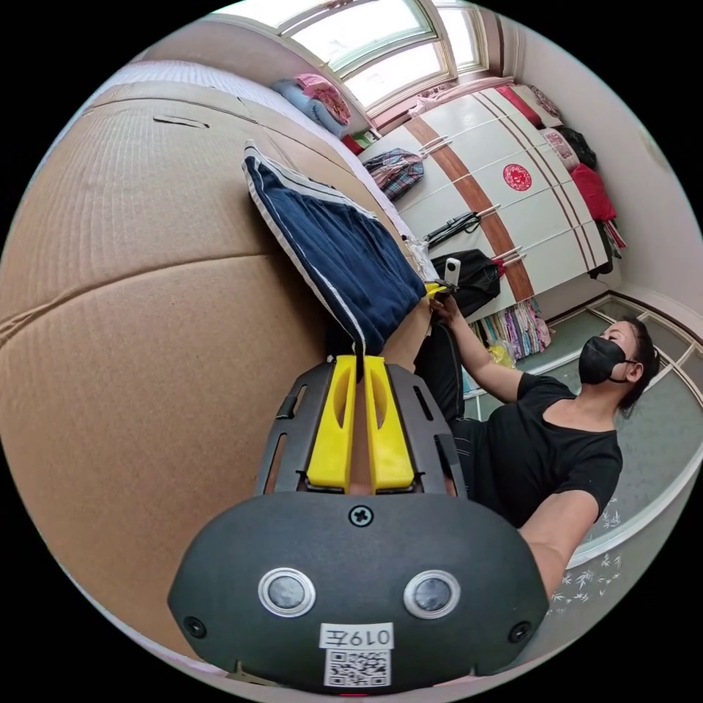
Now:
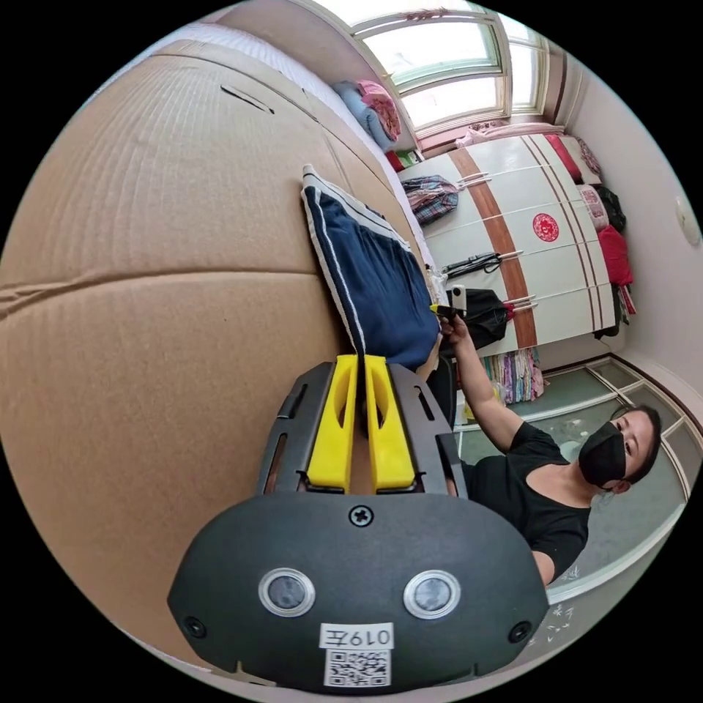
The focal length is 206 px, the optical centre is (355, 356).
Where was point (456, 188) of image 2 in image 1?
[419, 157]
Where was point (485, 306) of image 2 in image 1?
[474, 266]
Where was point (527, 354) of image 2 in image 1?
[527, 306]
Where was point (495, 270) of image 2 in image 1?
[476, 229]
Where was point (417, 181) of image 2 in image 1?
[379, 158]
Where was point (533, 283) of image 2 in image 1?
[517, 234]
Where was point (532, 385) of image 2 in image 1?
[538, 336]
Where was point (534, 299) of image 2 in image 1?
[521, 249]
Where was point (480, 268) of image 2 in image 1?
[461, 230]
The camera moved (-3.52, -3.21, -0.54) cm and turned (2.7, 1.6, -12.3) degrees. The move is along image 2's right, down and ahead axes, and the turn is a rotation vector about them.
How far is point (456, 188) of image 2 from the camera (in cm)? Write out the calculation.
Match in image 1: (419, 157)
Lens distortion: too large to triangulate
Depth ≈ 174.9 cm
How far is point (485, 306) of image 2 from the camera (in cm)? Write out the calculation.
Match in image 1: (474, 266)
Lens distortion: too large to triangulate
Depth ≈ 190.9 cm
